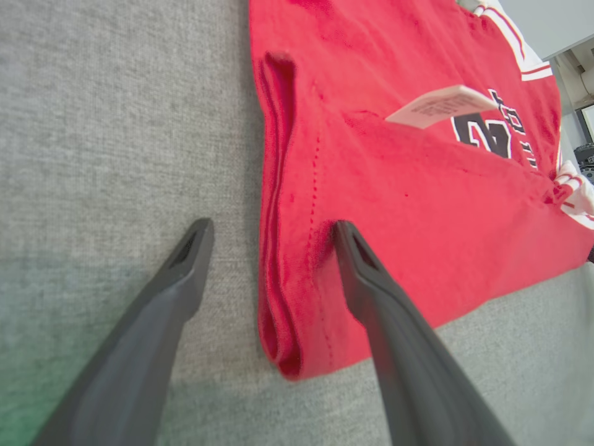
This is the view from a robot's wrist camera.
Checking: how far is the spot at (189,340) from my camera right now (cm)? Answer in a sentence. The camera is separated from the spot at (189,340) by 8 cm.
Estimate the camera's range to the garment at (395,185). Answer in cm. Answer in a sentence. From where the picture was taken, the garment at (395,185) is about 14 cm away.
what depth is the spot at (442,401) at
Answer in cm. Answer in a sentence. The spot at (442,401) appears at a camera distance of 6 cm.
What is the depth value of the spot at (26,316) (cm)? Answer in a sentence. Relative to the camera, the spot at (26,316) sits at a depth of 6 cm.
